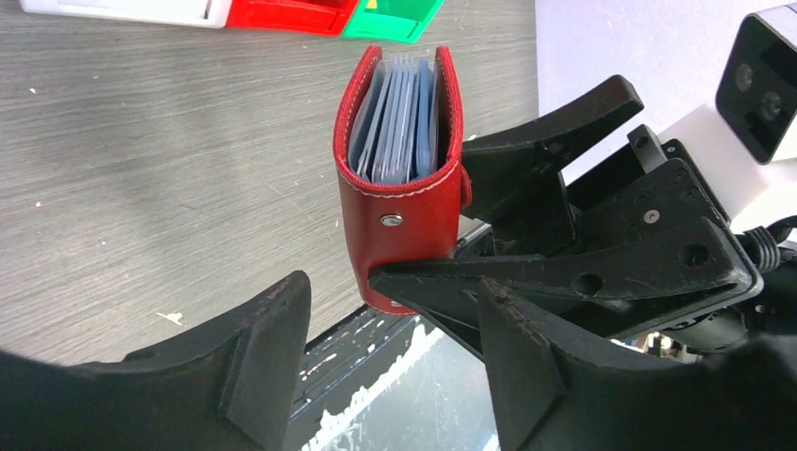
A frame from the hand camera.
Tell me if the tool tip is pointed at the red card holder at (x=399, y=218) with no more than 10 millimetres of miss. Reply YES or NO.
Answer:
NO
